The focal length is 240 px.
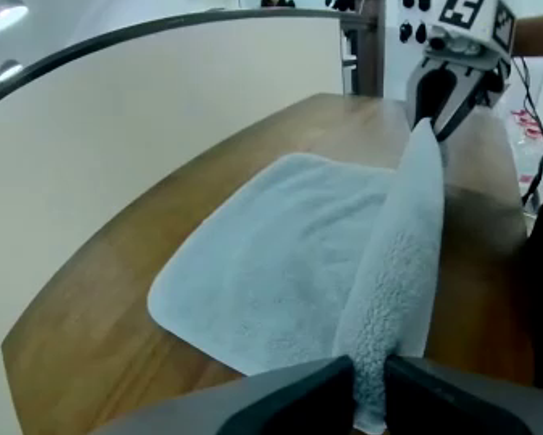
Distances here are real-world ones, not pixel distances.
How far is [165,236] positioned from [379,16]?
1558 mm

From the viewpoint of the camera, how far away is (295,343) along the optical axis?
0.179 metres

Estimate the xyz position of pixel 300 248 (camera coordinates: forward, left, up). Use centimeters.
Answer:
(25.3, -2.9, -3.3)

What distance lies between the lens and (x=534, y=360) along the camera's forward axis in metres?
0.093

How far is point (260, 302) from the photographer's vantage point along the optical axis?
0.717ft

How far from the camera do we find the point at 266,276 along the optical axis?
0.238 metres

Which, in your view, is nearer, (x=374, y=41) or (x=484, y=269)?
(x=484, y=269)

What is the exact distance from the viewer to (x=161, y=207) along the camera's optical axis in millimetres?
412

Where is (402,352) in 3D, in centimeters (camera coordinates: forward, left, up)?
(8.5, -5.4, -6.0)

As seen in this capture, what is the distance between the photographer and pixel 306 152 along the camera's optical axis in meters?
0.441

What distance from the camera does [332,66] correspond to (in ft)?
2.718

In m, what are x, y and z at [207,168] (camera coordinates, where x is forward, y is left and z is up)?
(0.483, 0.124, 0.092)

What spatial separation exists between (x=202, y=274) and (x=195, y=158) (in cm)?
33.8

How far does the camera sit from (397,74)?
2.605 m

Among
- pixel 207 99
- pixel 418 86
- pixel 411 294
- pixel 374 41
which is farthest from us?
pixel 374 41

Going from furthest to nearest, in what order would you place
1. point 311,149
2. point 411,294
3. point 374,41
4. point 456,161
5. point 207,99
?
point 374,41, point 207,99, point 311,149, point 456,161, point 411,294

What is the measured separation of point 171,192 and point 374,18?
1.433 meters

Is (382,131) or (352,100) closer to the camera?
(382,131)

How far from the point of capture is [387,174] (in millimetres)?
320

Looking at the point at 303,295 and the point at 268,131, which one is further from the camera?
the point at 268,131

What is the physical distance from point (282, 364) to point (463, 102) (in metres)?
0.326

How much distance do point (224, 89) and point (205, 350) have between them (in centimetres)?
52.9

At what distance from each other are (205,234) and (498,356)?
33.0cm
